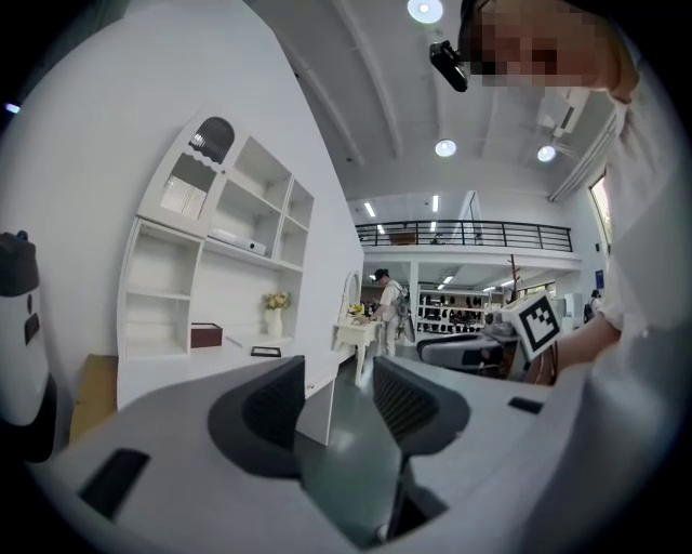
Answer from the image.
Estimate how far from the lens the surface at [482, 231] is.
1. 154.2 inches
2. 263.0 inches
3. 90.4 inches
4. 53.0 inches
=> 1.
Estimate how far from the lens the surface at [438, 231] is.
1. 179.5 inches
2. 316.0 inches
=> 1.
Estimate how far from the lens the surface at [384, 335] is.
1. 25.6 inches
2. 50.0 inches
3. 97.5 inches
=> 3.
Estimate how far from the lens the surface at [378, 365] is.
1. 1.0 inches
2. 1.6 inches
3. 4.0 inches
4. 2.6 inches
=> 3.
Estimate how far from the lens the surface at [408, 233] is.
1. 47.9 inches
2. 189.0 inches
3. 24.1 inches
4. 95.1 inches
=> 2.
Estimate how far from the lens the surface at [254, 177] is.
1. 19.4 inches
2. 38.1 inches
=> 2.
